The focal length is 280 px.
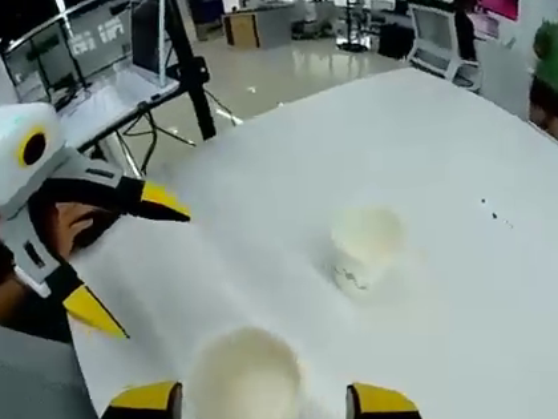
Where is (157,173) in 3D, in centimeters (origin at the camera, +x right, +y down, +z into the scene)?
(-23.4, -7.5, 50.6)

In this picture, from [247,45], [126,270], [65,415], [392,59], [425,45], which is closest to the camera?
[65,415]

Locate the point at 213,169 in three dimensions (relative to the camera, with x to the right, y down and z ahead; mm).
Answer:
(-116, -73, 487)

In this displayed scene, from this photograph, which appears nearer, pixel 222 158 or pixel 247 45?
pixel 222 158

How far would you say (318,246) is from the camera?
344 millimetres

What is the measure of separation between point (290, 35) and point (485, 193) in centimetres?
460.9

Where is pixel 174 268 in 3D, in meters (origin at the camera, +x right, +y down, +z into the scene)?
(-0.137, 0.075, 0.342)

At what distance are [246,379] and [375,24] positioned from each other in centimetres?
489.5

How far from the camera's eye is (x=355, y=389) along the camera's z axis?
0.09 metres

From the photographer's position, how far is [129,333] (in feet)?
0.91

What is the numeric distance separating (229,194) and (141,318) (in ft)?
0.74

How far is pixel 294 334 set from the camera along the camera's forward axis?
266 mm

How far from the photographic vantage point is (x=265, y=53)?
3766mm

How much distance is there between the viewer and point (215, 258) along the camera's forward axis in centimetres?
34.7

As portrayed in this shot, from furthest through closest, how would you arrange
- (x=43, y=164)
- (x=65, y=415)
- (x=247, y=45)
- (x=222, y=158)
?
1. (x=247, y=45)
2. (x=222, y=158)
3. (x=65, y=415)
4. (x=43, y=164)

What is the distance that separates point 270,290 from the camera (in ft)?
1.00

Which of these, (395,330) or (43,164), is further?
(395,330)

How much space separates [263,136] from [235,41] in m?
4.51

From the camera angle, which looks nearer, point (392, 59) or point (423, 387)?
point (423, 387)

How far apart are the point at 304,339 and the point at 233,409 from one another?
0.444 ft

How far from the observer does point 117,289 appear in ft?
1.07

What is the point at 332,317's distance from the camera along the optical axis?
27.5cm

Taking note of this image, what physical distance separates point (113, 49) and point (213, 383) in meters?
5.90
